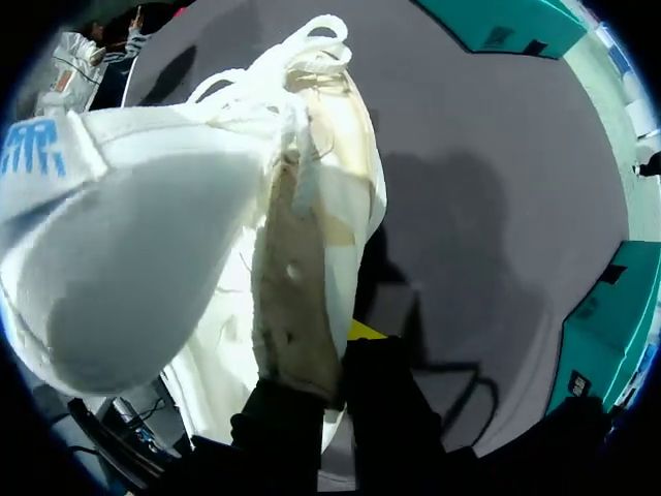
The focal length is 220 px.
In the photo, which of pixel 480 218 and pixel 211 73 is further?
pixel 211 73

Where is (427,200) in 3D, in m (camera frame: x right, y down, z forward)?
(0.085, -0.034, 0.188)

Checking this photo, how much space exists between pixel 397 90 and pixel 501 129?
0.415 ft

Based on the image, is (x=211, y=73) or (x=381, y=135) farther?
(x=211, y=73)

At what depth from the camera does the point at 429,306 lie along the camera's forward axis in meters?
0.191

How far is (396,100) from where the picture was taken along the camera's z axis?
0.613 feet

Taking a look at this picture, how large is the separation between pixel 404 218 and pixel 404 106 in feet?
0.379

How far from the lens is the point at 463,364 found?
186 millimetres

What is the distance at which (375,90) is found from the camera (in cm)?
18.9

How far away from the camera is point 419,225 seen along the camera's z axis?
0.190 meters

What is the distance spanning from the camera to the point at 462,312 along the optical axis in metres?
0.186

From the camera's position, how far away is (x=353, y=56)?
189mm

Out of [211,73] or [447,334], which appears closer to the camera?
[447,334]

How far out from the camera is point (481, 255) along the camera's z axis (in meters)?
0.181

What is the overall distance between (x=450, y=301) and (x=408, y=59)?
271mm

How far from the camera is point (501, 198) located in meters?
0.175

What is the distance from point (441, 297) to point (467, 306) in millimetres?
33

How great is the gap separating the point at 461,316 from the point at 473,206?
111 millimetres

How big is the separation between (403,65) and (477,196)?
167 millimetres

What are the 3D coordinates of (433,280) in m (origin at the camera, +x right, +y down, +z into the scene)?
(0.093, 0.040, 0.190)

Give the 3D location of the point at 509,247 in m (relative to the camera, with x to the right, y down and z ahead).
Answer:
(0.182, 0.010, 0.175)
